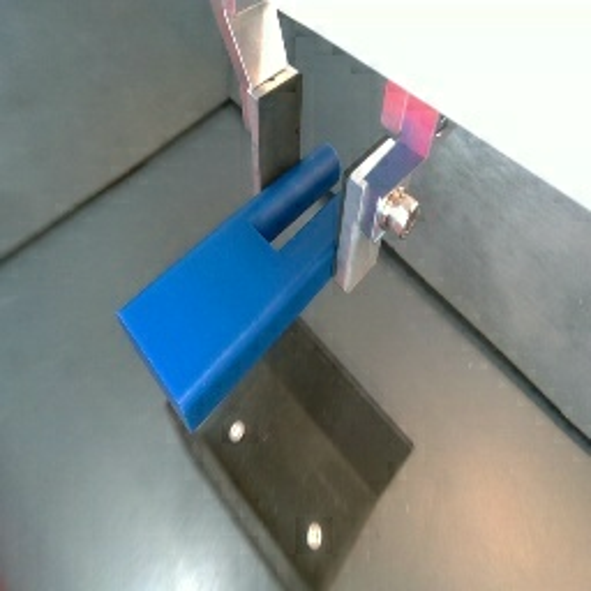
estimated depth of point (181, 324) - 4.4 in
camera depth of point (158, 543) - 9.4 in
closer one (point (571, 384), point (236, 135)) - Point (571, 384)
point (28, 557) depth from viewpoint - 9.1 in
